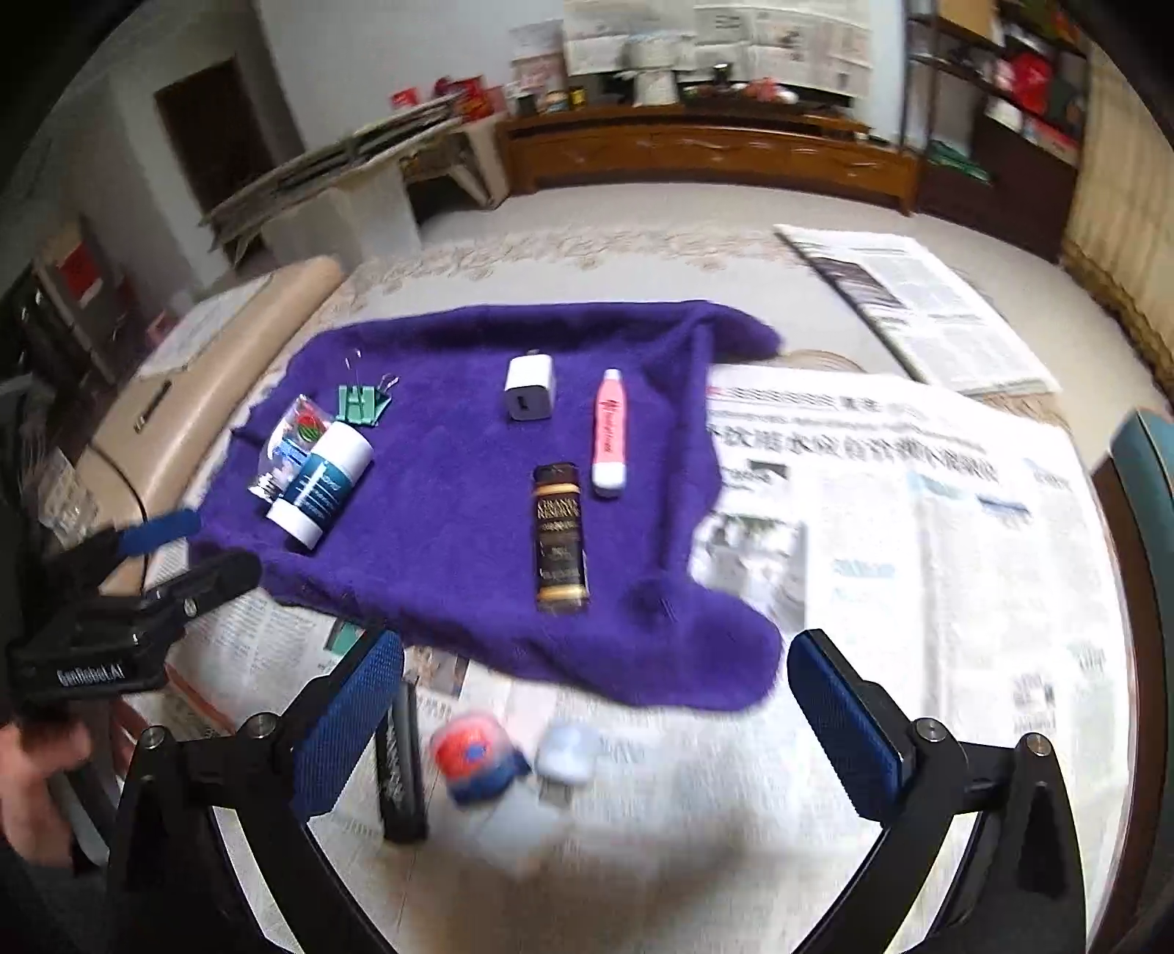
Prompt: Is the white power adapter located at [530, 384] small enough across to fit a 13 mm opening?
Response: No

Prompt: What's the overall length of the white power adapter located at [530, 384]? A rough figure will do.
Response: 40 mm

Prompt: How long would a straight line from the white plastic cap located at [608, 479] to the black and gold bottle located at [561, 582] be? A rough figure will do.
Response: 56 mm

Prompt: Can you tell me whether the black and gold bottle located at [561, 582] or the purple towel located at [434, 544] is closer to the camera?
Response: The black and gold bottle

